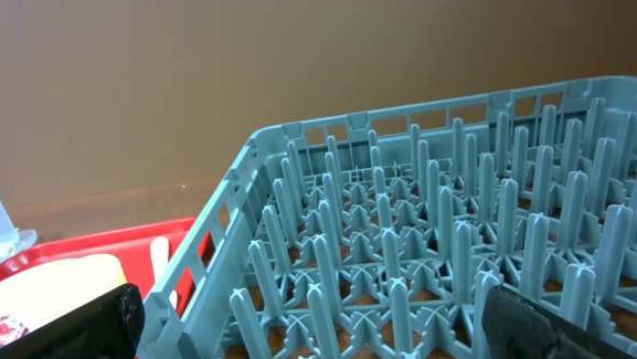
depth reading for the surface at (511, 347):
8.4 cm
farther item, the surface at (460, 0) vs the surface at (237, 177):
the surface at (460, 0)
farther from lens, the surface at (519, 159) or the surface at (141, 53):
the surface at (141, 53)
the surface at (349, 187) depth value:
49.0 cm
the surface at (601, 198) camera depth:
35.8 cm
